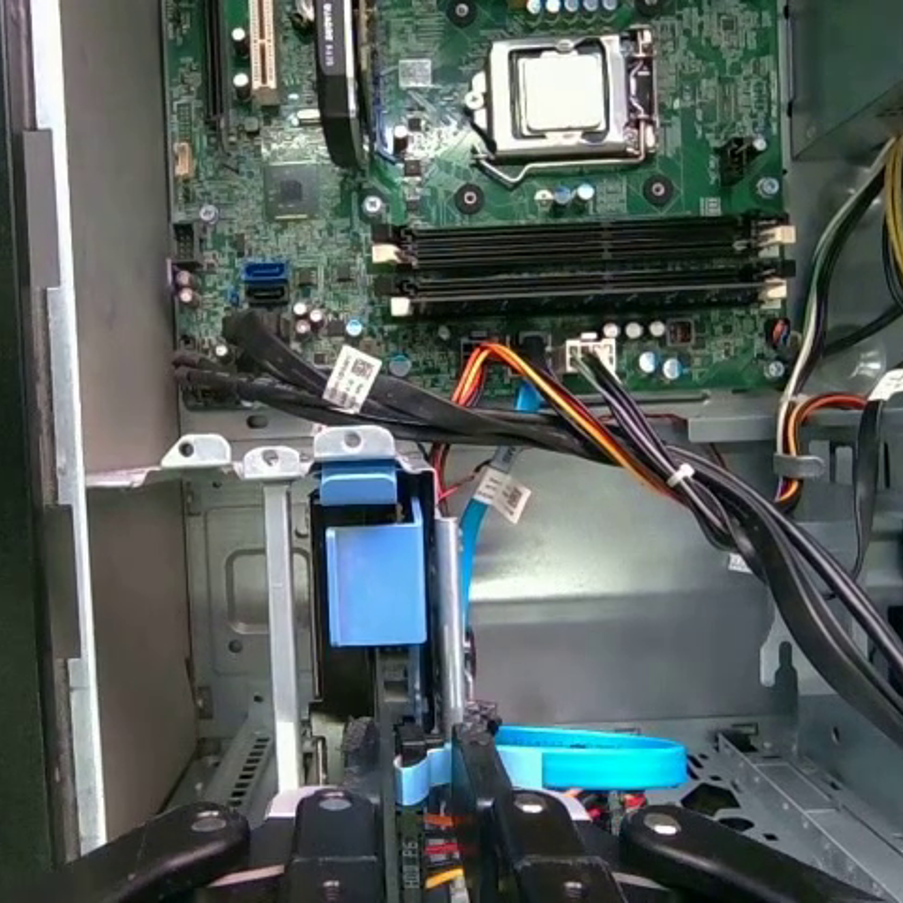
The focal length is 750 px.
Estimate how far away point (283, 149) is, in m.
0.296
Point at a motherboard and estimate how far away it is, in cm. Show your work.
Pixel: (422, 179)
Opposite edges: (172, 196), (781, 196)
Span in the image = 781 - 172 = 609 px
Physical span ≈ 24.2 cm
Distance = focal length × physical span / span in the image = 750 × 24.2 / 609 = 29.8 cm
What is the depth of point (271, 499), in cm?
16.4
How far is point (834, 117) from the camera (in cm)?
27.2
